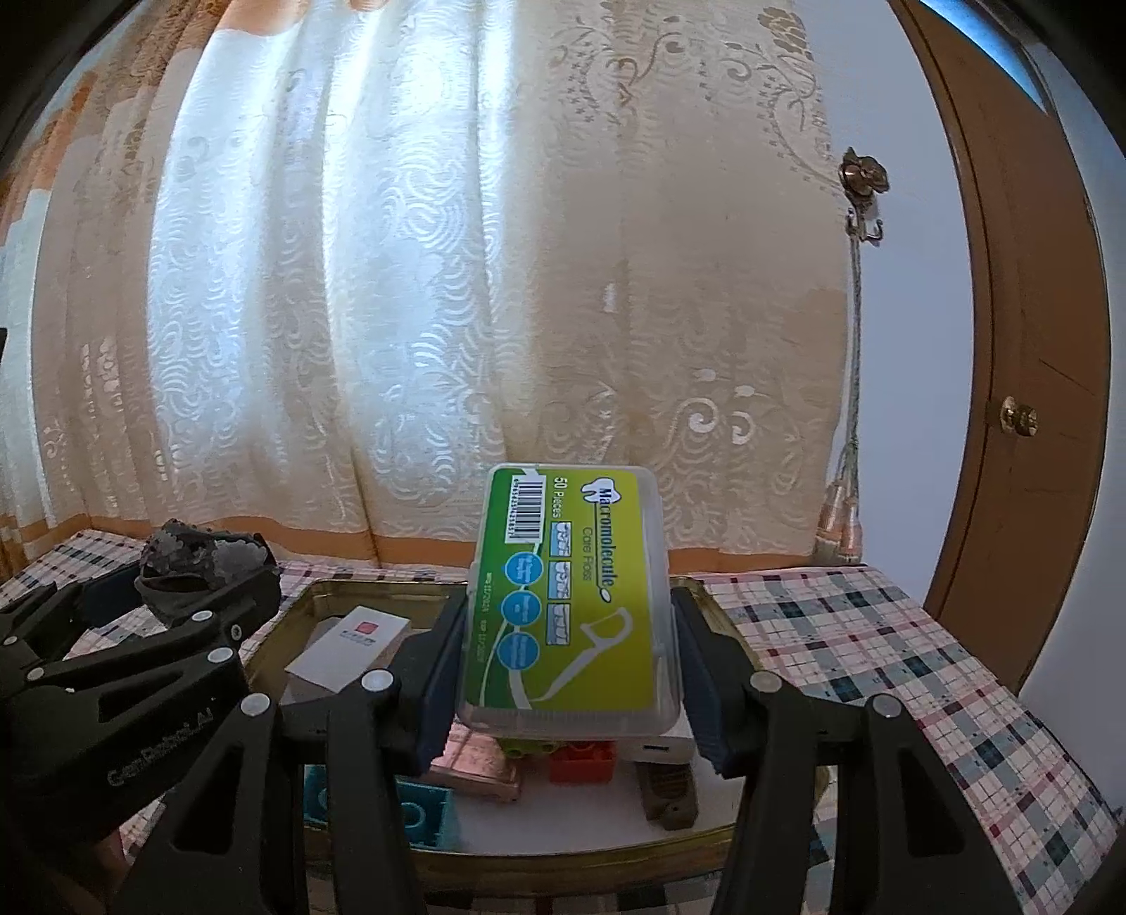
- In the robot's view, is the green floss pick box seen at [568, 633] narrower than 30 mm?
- no
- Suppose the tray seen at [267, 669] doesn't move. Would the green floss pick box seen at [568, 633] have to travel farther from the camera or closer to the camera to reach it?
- farther
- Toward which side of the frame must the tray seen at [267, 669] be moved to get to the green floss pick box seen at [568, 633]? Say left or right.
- right
